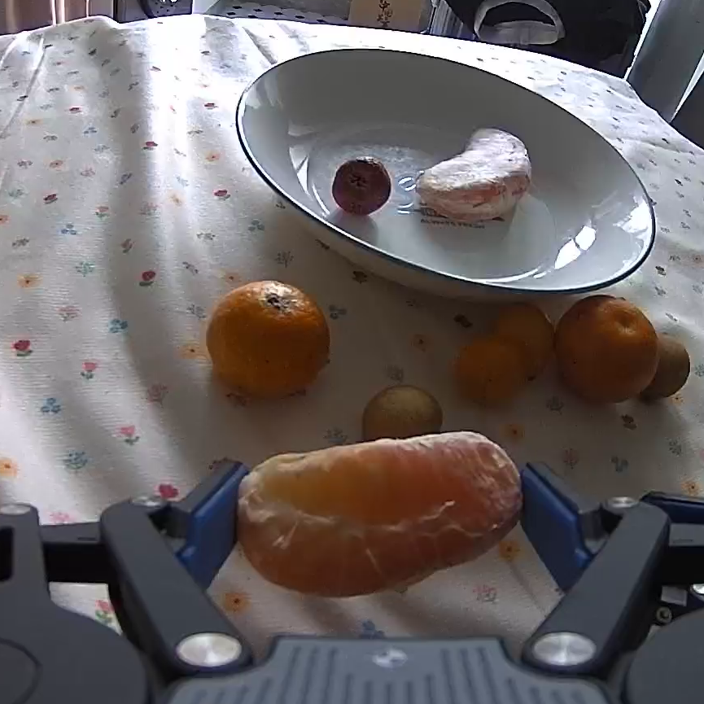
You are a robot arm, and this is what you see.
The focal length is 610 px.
- Between the bigger orange located at (265, 338) and the small dark red fruit located at (360, 188), which one is actually smaller?
= small dark red fruit
- Going by the photo, to move the small dark red fruit located at (360, 188) to where the white bowl located at (582, 228) is, would you go right or left?
= right
- right or left: where does the bigger orange located at (265, 338) have to go to get to the white bowl located at (582, 228)?
= right
- With respect to the camera, is the white bowl located at (582, 228) moved farther or closer when it's brought to the bigger orange located at (265, 338)?
= closer
- Is the bigger orange located at (265, 338) located up or down from the white bowl located at (582, 228), as seen in the picture?
= down
- If the small dark red fruit located at (360, 188) were slid to the bigger orange located at (265, 338), which way would it move in the image, down or up?
= down
